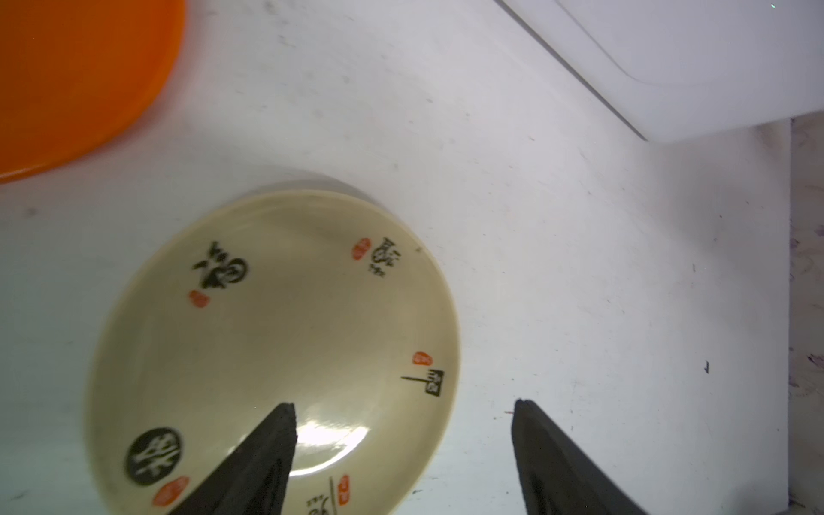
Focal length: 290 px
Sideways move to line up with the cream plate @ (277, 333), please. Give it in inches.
Left 2.4 in.

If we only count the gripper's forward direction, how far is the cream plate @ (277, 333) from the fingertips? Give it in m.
Approximately 0.043 m.

